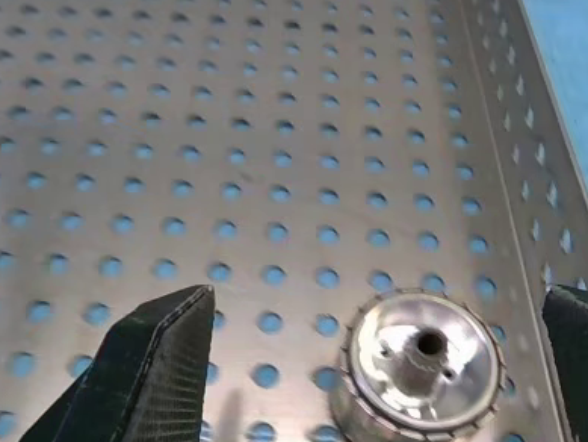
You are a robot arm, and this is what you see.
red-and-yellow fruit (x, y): not in the image
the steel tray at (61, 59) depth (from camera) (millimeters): 230
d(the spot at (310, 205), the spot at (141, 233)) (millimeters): 53
